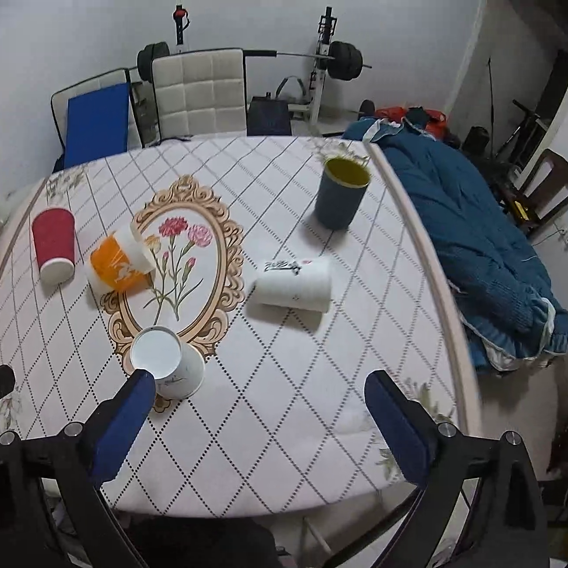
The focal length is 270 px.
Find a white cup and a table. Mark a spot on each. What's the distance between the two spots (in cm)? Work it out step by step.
White cup: at (294, 284), depth ~ 27.9 cm
Table: at (305, 415), depth ~ 26.4 cm
Difference in the image plane ~ 13.9 cm
Depth difference = 27.9 - 26.4 = 1.5 cm
Distance = sqrt(difference in the image plane**2 + depth difference**2) = sqrt(13.9**2 + 1.5**2) = 14.0 cm
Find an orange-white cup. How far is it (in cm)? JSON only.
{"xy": [119, 262], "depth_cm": 28.0}
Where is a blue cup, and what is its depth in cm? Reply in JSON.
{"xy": [342, 199], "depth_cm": 31.4}
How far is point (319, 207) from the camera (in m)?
0.365
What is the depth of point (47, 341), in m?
0.286
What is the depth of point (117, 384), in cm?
27.0
